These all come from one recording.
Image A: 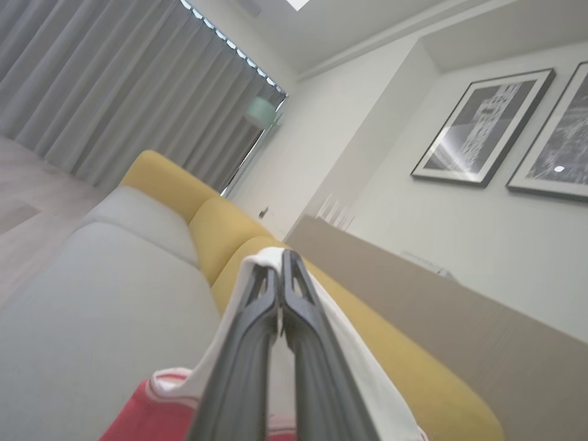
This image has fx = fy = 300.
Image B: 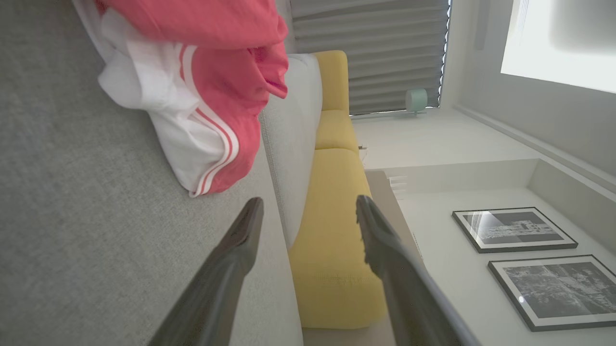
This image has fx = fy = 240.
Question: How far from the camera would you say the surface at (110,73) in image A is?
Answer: around 2.82 m

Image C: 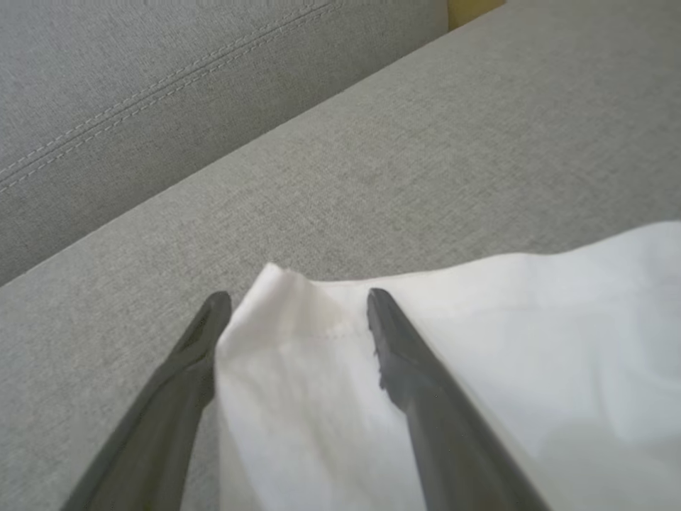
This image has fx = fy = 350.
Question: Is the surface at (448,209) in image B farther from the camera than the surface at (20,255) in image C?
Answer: yes

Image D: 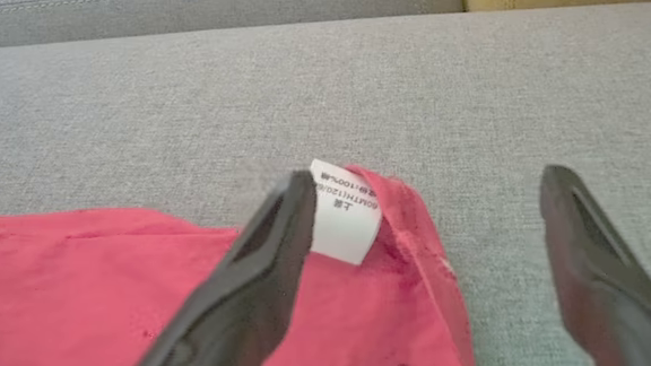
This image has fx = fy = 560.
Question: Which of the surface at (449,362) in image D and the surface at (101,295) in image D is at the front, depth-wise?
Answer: the surface at (449,362) in image D

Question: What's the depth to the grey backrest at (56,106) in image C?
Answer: around 0.19 m

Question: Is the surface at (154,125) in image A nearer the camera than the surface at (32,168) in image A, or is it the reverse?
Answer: the surface at (32,168) in image A

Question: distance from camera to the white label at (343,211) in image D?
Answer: around 0.17 m

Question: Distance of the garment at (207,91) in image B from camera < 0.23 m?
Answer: yes

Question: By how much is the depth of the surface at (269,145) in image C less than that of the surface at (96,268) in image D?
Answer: 0.03 m

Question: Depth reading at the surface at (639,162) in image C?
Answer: around 0.13 m

